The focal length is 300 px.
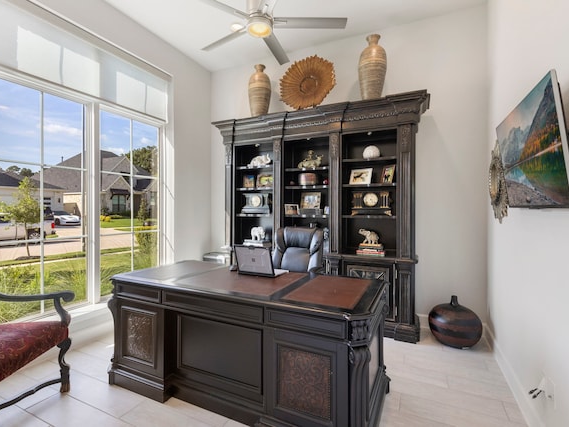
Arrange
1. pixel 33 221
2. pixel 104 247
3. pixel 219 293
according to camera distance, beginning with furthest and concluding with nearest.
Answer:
pixel 104 247 → pixel 33 221 → pixel 219 293

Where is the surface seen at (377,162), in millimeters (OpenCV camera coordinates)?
(1113, -614, 3641)

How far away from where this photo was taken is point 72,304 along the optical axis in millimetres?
3058

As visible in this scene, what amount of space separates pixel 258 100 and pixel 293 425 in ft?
11.6

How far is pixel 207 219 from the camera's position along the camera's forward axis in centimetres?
472

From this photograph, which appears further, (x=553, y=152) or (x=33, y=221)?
(x=33, y=221)

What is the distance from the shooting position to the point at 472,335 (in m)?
2.88

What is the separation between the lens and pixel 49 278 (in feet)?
9.31

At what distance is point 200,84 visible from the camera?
4.58 metres

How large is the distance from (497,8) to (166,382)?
422 cm

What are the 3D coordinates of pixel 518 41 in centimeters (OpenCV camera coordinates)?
(171, -126, 226)

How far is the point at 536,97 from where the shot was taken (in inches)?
62.0

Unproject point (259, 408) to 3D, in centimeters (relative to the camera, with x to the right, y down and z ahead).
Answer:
(-15, 119, 181)

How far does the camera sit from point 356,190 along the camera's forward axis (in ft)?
12.3

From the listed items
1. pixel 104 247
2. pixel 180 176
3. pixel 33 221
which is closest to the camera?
pixel 33 221

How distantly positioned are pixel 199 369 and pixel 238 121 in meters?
3.07

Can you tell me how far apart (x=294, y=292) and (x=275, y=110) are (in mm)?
3160

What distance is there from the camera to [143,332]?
2132 millimetres

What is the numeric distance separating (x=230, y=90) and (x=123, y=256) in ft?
9.50

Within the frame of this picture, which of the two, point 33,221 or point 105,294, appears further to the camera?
point 105,294

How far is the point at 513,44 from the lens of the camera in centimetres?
237

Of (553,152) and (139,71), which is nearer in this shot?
(553,152)

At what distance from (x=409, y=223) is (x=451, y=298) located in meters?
0.88
